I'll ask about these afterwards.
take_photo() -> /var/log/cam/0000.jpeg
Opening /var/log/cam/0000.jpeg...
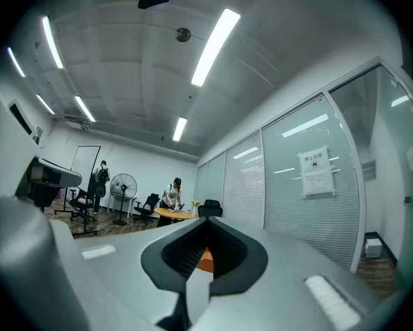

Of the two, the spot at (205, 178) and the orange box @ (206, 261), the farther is the spot at (205, 178).
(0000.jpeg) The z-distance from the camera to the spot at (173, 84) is 2.2m.
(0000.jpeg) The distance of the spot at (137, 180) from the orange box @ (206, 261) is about 3.9m.
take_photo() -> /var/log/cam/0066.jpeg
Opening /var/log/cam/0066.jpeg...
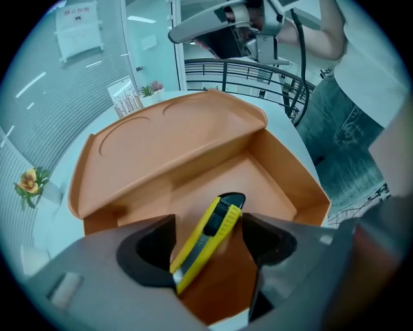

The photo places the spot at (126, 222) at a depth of 0.1m.
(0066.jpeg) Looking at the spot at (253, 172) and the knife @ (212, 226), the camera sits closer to the knife @ (212, 226).
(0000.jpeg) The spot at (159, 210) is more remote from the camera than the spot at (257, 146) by 0.4m.
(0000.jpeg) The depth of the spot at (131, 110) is 3.0m.
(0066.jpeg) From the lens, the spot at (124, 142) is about 0.1m away.
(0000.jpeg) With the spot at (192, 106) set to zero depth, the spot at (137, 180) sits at 0.7m.
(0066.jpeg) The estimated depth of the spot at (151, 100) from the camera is 0.3m.
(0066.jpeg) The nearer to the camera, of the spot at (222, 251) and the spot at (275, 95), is the spot at (222, 251).
